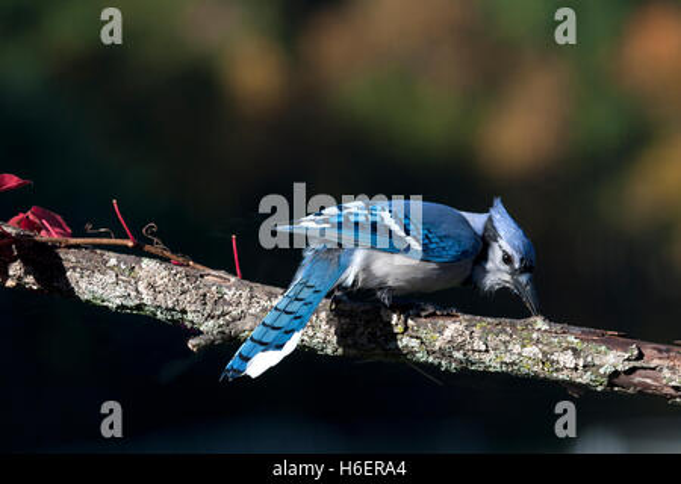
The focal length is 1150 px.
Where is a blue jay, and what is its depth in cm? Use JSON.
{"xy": [389, 265], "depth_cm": 79.8}
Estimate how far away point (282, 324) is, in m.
0.716
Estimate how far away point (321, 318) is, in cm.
75.0
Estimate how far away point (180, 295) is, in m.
0.740
